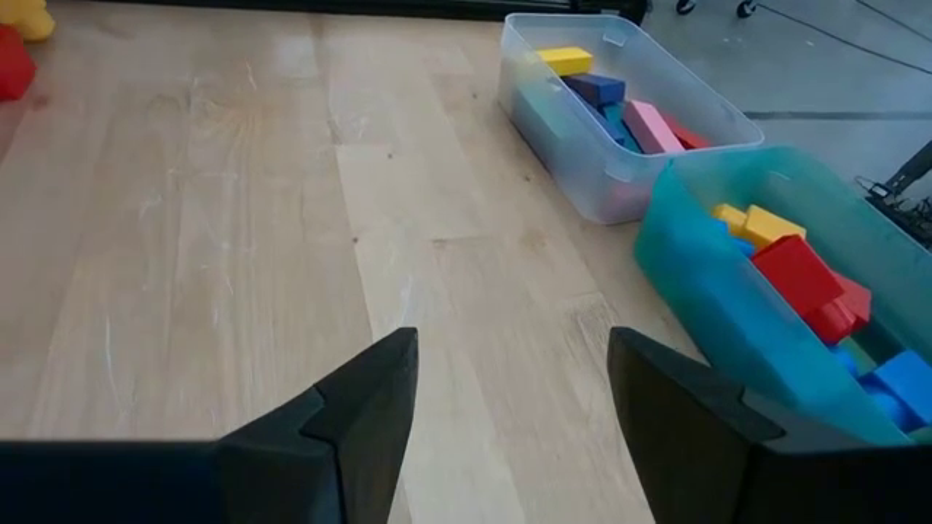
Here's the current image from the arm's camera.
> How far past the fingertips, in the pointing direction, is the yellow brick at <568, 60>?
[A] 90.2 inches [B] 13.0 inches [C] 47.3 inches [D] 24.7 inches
B
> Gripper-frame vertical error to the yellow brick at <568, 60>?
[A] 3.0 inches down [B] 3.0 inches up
B
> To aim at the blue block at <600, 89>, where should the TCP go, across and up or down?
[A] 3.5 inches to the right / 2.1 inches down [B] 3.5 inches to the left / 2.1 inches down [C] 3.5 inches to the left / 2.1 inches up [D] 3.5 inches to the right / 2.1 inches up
D
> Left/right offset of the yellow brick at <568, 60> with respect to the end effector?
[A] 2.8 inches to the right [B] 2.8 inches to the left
A
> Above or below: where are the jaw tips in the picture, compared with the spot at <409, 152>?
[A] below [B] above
A
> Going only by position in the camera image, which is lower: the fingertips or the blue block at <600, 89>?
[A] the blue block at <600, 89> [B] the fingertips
B
